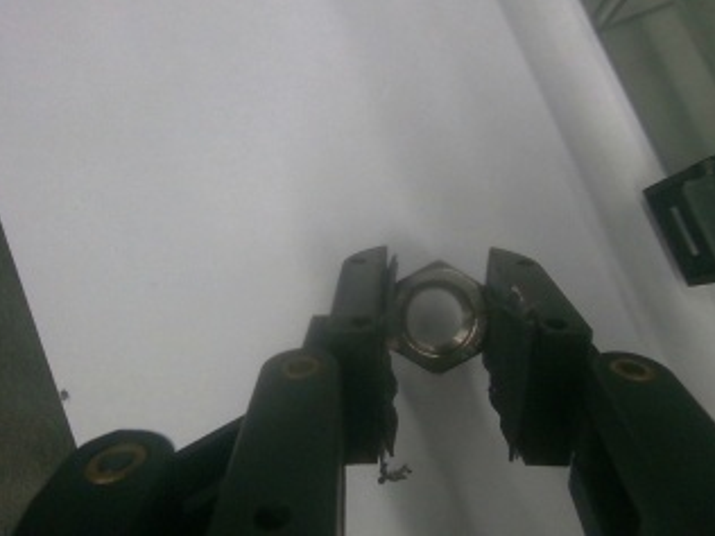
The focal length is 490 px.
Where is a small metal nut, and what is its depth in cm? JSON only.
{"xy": [437, 356], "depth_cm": 9.3}
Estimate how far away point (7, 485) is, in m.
0.16
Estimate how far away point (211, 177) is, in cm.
13.1
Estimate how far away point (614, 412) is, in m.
0.06
